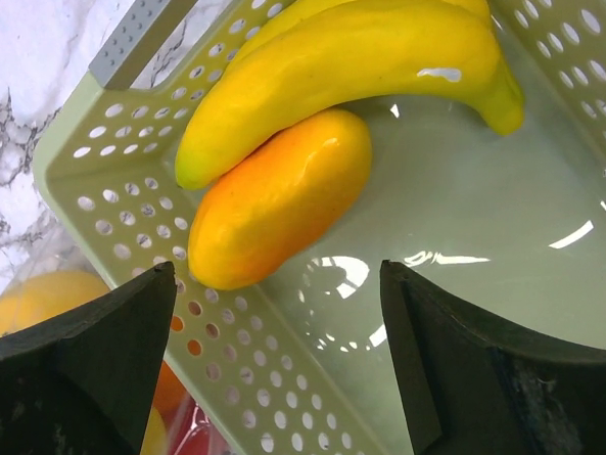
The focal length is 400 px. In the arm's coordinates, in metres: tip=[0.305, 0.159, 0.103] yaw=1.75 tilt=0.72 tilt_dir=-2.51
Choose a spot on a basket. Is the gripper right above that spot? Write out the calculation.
Basket: at (504, 221)
Spot straight below the gripper: (321, 238)
Offset right in the picture ≈ 0.083 m
Offset up in the picture ≈ 0.006 m
Picture right, in the arm's axes = (cos(yaw), sin(yaw)) = (cos(1.75), sin(1.75)) = (-0.178, 0.984)
Picture up, in the arm's axes = (-sin(yaw), cos(yaw)) = (-0.984, -0.178)
Move = offset right × picture right + offset up × picture up = 0.083 × (-0.178, 0.984) + 0.006 × (-0.984, -0.178) = (-0.021, 0.081) m
New position = tip + move = (0.305, 0.159) + (-0.021, 0.081) = (0.284, 0.240) m
Length of the move = √((-0.021)² + 0.081²) = 0.084 m
Lined up (within 0.02 m)? 0.084 ≥ 0.02, so no
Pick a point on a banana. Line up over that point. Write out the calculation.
Banana: at (381, 45)
Spot straight below the gripper: (321, 238)
Offset right in the picture ≈ 0.033 m
Offset up in the picture ≈ 0.079 m
Picture right, in the arm's axes = (cos(yaw), sin(yaw)) = (cos(1.75), sin(1.75)) = (-0.178, 0.984)
Picture up, in the arm's axes = (-sin(yaw), cos(yaw)) = (-0.984, -0.178)
Move = offset right × picture right + offset up × picture up = 0.033 × (-0.178, 0.984) + 0.079 × (-0.984, -0.178) = (-0.084, 0.018) m
New position = tip + move = (0.305, 0.159) + (-0.084, 0.018) = (0.221, 0.177) m
Length of the move = √((-0.084)² + 0.018²) = 0.086 m
Lined up before moving (within 0.02 m)? 0.086 ≥ 0.02, so no
